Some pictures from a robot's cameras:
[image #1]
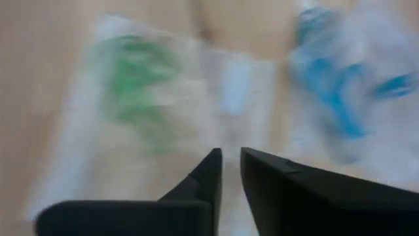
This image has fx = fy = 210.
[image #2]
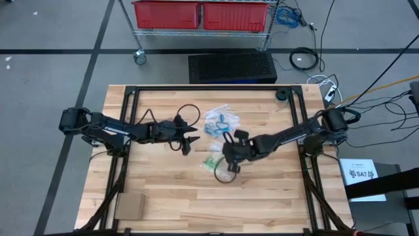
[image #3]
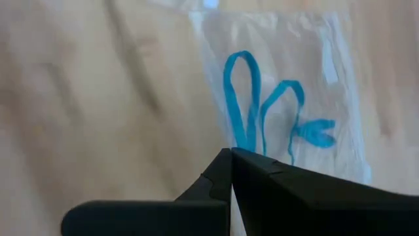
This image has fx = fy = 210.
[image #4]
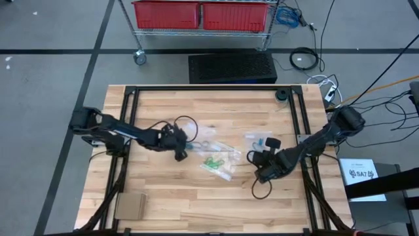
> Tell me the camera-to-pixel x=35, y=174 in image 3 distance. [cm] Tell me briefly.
Looks like 11.4 centimetres.
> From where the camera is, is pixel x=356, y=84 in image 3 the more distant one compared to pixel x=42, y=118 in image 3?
Yes
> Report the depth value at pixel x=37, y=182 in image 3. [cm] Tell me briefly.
Its depth is about 11.4 centimetres.
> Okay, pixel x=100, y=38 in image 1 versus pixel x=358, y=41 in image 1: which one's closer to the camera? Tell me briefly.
Pixel x=100, y=38 in image 1, by the look of it.
